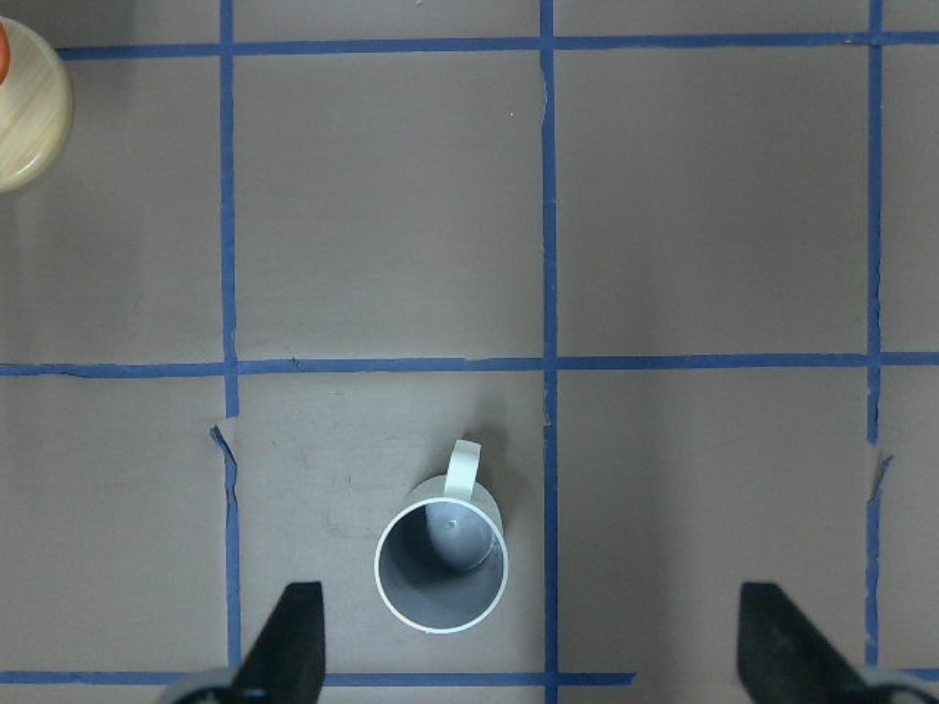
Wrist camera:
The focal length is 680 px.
Prompt: How far does the cup at x=442, y=556 sit to either side of the jaws?
Response: left: 3.9 centimeters

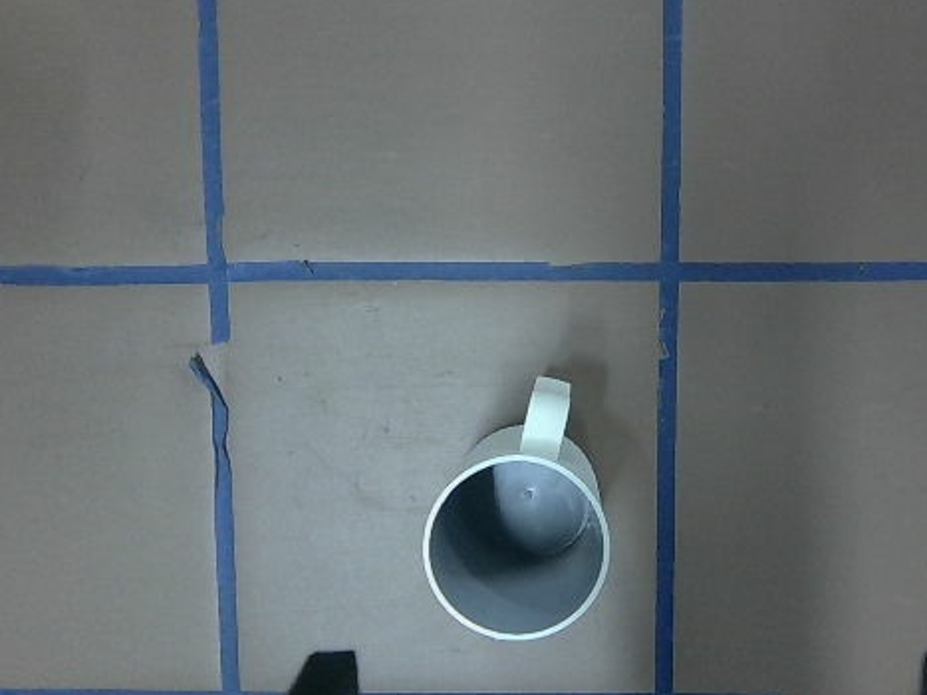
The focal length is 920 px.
Prompt: How far does the cup at x=519, y=529 sit to either side of the jaws?
Response: left: 3.8 centimeters

